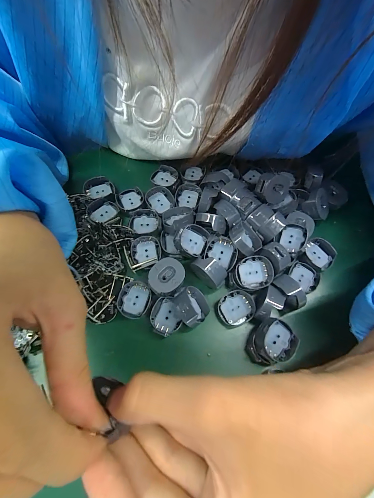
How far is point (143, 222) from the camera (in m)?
0.208
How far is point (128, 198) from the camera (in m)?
0.218
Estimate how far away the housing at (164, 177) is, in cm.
23.1
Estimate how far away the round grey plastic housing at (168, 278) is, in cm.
18.4
